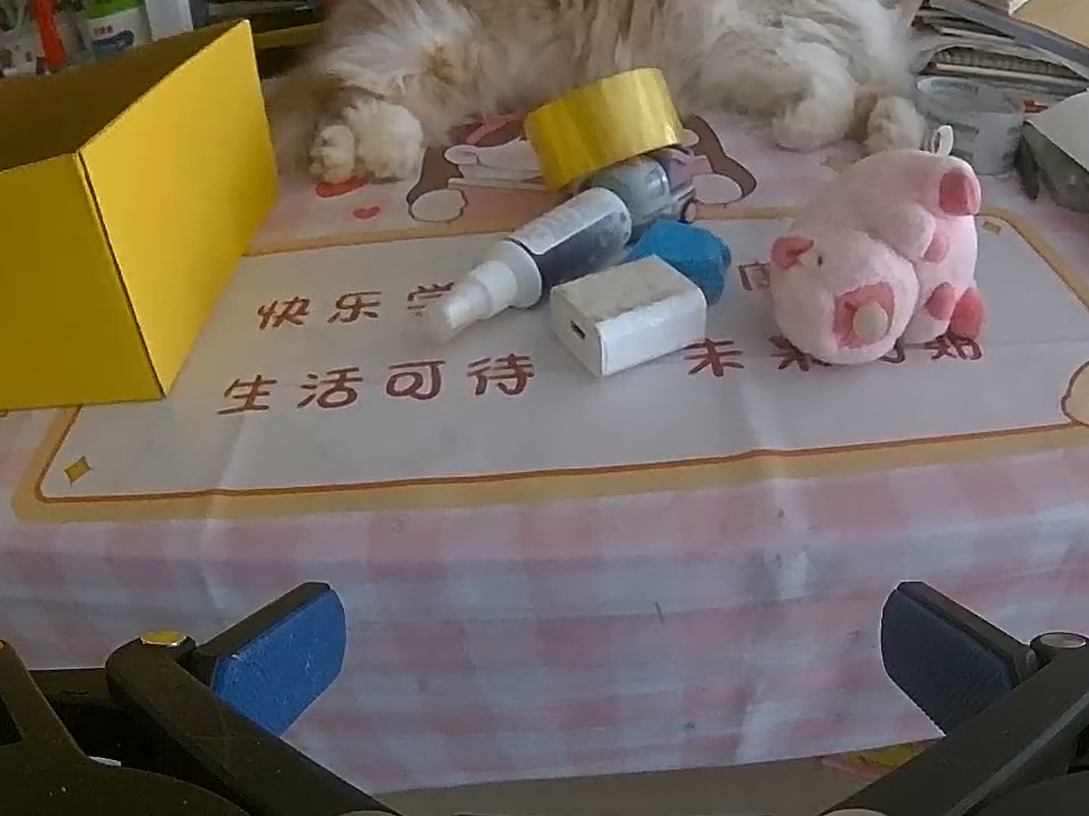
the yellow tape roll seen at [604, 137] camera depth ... 40.1 centimetres
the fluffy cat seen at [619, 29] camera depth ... 54.6 centimetres
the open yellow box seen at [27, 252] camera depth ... 27.4 centimetres
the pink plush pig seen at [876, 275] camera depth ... 30.9 centimetres
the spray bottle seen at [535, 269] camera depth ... 35.8 centimetres
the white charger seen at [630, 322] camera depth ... 32.6 centimetres
